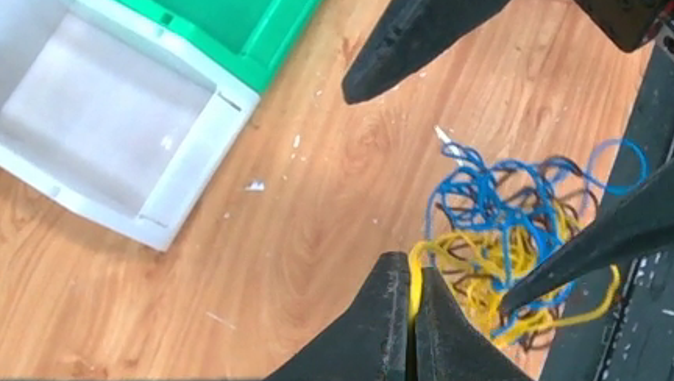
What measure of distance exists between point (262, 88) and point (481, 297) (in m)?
0.198

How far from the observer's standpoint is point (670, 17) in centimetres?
18.2

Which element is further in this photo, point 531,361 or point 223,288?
point 223,288

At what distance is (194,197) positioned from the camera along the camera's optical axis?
17.83 inches

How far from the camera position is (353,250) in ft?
1.518

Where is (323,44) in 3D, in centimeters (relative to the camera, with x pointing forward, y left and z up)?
(49.0, 0.8, 10.5)

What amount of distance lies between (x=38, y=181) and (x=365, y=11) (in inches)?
9.59

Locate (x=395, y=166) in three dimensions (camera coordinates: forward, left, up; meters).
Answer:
(0.468, -0.042, 0.017)

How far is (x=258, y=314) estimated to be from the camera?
464mm

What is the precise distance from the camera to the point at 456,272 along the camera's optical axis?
0.436m

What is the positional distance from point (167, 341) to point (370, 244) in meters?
0.151

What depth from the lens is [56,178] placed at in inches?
16.55

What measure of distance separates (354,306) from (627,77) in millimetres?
413

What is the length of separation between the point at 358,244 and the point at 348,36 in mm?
150

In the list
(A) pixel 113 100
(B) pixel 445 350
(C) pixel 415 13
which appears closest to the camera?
(B) pixel 445 350

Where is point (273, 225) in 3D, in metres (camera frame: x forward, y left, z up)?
(0.473, 0.042, -0.024)

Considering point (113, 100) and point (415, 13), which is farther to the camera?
point (113, 100)

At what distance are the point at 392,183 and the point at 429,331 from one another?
1.212ft

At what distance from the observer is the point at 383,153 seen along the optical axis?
471mm

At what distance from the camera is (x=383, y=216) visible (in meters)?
0.464

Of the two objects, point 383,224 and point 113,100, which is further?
point 113,100

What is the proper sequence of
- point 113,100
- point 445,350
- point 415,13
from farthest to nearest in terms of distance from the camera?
point 113,100, point 415,13, point 445,350

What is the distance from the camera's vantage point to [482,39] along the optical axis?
0.475m
